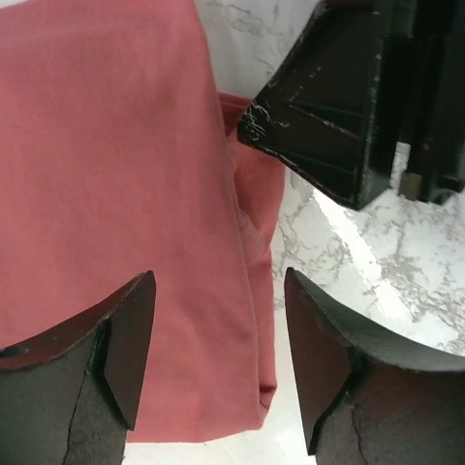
Estimate how much forward motion is left before the fingertips draw level with the fabric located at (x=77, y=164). 6.5 centimetres
What's the sideways correction so the jaws line up with the fabric? Left by 7.0 centimetres
